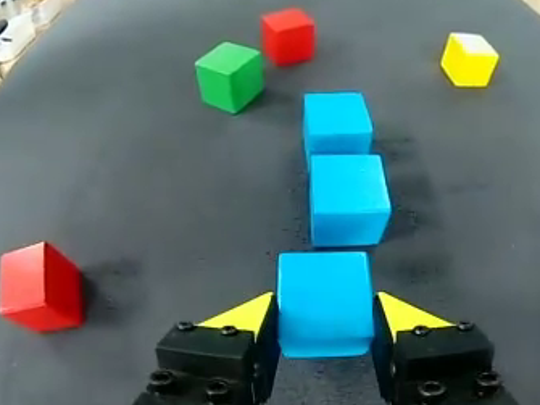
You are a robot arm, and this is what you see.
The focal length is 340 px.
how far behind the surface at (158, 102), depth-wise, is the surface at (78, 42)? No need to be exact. ~7 centimeters
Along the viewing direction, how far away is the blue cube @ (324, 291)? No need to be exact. ~10 centimeters
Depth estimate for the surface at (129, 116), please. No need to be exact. ~21 centimeters
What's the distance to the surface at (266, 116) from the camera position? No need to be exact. ~20 centimeters
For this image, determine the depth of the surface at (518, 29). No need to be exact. ~27 centimeters
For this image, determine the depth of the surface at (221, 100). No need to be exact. ~20 centimeters
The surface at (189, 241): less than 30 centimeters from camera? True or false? true
